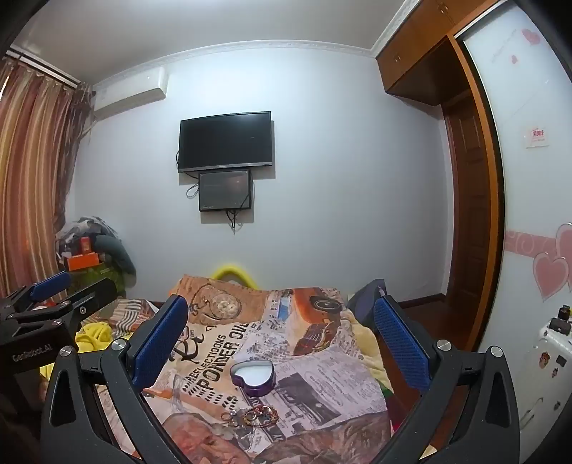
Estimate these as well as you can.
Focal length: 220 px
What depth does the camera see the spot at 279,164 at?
about 64.1 inches
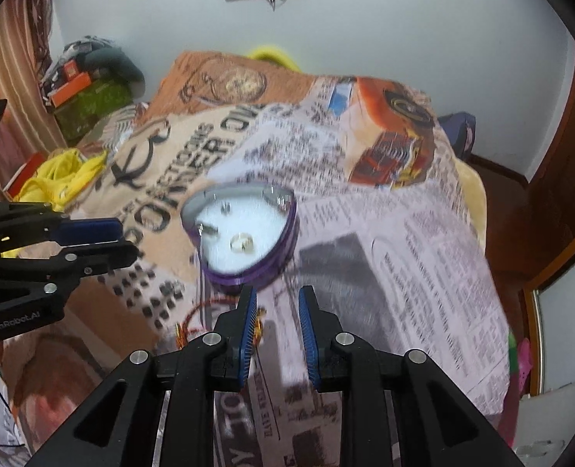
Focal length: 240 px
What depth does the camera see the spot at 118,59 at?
about 36.2 inches
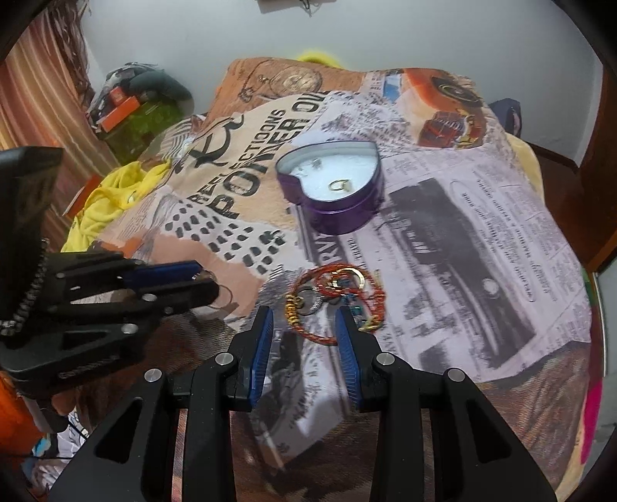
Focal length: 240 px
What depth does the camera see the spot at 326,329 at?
about 5.6 inches
